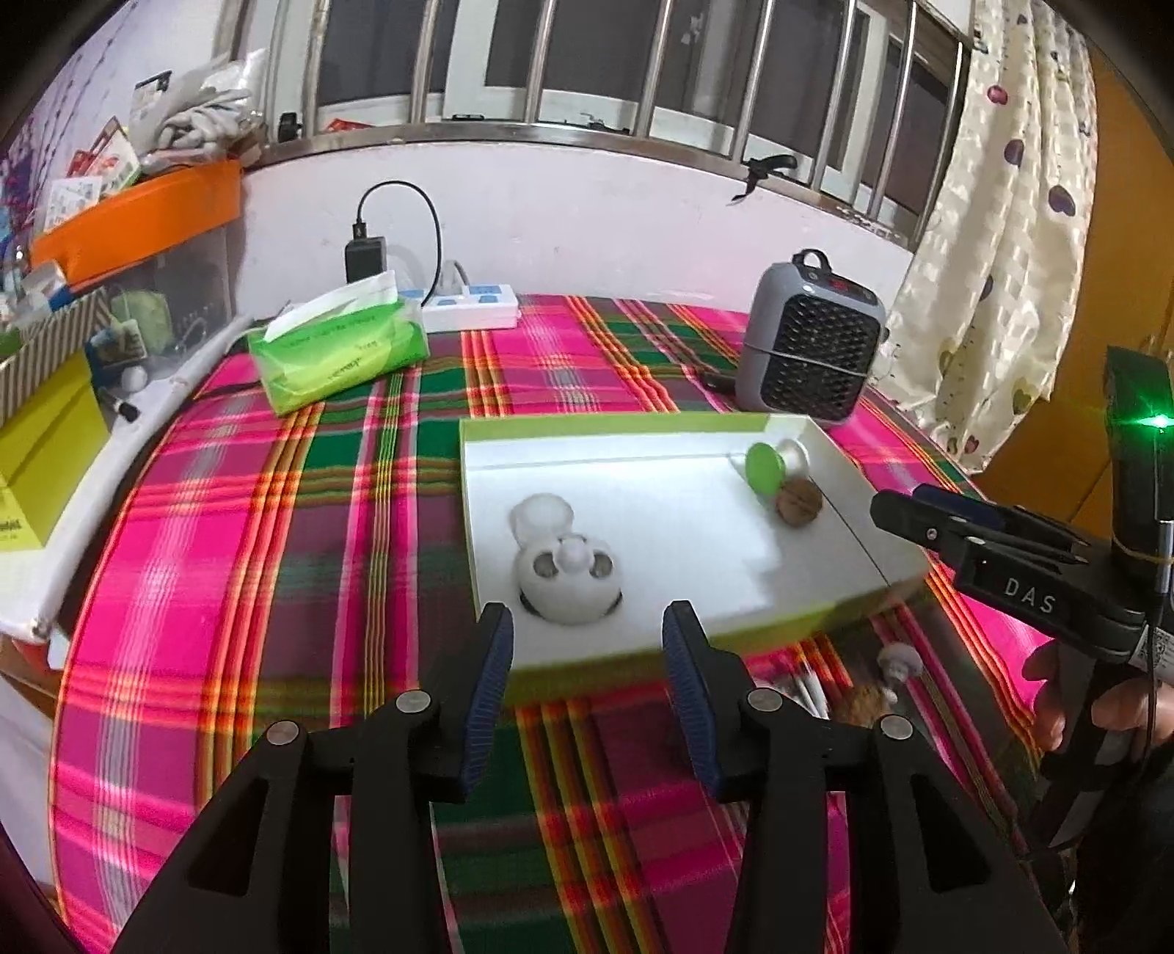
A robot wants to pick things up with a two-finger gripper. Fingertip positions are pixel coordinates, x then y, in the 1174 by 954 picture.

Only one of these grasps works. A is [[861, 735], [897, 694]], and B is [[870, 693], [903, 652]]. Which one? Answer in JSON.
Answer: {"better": "B", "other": "finger_hits_object"}

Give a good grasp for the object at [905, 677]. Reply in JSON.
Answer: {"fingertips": [[869, 642], [908, 702]]}

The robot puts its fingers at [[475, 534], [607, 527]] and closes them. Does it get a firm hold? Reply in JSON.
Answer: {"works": true}

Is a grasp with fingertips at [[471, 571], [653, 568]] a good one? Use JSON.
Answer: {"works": false, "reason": "blocked"}

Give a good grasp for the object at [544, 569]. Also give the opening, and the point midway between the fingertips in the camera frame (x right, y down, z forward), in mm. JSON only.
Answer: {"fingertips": [[497, 517], [626, 618]], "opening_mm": 83, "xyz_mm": [-14, 31, 210]}

